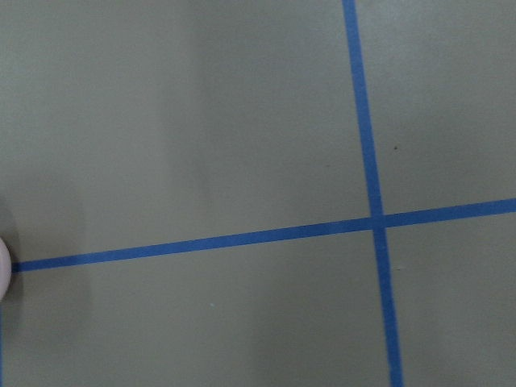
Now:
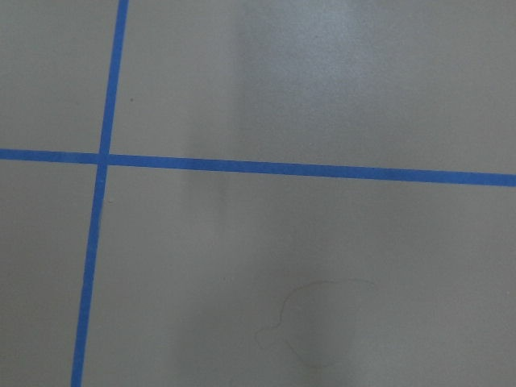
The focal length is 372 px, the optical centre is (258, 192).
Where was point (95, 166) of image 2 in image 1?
[372, 232]
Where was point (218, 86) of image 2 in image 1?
[503, 111]
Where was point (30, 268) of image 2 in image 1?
[321, 357]
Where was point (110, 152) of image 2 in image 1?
[385, 213]
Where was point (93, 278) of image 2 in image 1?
[402, 360]
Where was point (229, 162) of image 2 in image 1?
out of view
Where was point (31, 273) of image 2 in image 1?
[324, 363]
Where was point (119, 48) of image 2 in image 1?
[364, 93]
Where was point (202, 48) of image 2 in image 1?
[470, 71]
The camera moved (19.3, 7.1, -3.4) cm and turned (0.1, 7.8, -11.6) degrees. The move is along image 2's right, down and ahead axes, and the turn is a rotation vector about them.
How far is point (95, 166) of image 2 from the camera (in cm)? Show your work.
Same point in image 1: (372, 232)
Lens distortion: small
Corrected for the turn = (372, 232) rotated by (-0.1, -7.8, 11.6) degrees = (309, 248)
Parallax in x = 309 - 95 = 214 px
Pixels from centre = 309 - 258 = 51 px
Depth = (focal length * move right - pixels from centre * move ahead) / parallax = (372 * 19.3 - 51 * (-3.4)) / 214 = (7179.6 - (-173.4)) / 214 = 7353 / 214 = 34.4 cm
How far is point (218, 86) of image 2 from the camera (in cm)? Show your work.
Same point in image 1: (503, 111)
Lens distortion: small
Corrected for the turn = (503, 111) rotated by (-0.1, -7.8, 11.6) degrees = (446, 160)
Parallax in x = 446 - 218 = 228 px
Pixels from centre = 446 - 258 = 188 px
Depth = (focal length * move right - pixels from centre * move ahead) / parallax = (372 * 19.3 - 188 * (-3.4)) / 228 = (7179.6 - (-639.2)) / 228 = 7818.8 / 228 = 34.3 cm
